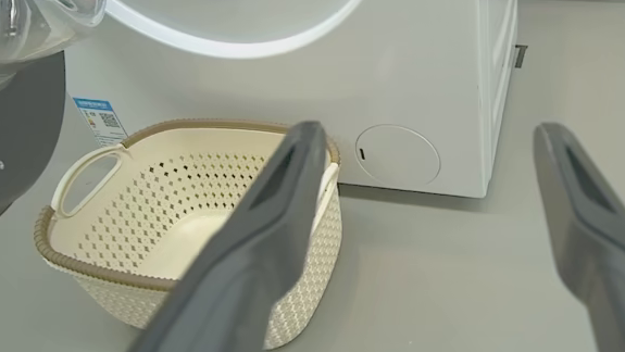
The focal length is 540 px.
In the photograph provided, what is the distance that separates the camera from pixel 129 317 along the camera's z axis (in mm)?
584

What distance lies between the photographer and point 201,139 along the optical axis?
0.670 m

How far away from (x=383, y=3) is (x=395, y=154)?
0.633 feet

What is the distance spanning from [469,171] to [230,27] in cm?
30.9

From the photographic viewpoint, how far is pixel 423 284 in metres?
0.581

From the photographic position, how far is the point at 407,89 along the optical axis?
54.8 cm

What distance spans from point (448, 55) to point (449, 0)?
60mm

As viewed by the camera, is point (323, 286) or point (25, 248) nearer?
point (323, 286)

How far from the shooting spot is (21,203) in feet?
2.745

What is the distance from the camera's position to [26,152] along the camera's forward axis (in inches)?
17.51

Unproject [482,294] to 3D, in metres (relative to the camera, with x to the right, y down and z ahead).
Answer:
(0.173, 0.122, 0.555)

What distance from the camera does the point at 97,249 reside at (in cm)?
62.9

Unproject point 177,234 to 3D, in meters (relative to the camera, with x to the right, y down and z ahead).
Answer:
(-0.162, 0.068, 0.719)

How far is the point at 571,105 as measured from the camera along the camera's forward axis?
0.739 m

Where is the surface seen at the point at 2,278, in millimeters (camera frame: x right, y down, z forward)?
(-366, 118, 733)

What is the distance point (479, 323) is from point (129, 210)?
40.7 cm

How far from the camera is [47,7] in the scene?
39.5 cm

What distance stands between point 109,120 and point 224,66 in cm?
22.9

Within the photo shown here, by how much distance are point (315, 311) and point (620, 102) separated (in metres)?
0.517

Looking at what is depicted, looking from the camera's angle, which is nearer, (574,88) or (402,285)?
(402,285)
